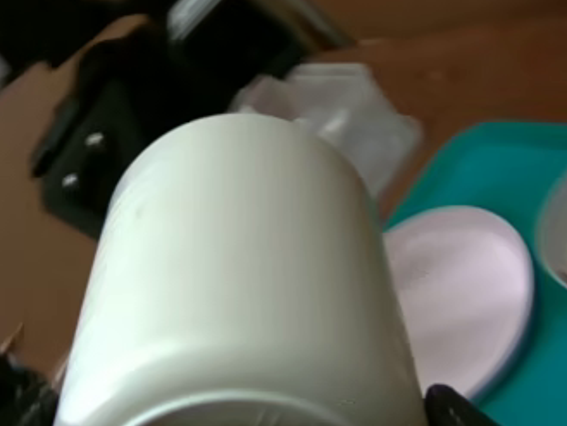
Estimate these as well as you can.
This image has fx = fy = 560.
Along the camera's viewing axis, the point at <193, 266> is 0.081 meters out.
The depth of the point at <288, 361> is 0.072 meters.
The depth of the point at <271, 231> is 0.086 meters.
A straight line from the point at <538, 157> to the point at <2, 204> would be 0.880 meters long.
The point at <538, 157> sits 0.466 meters from the camera.
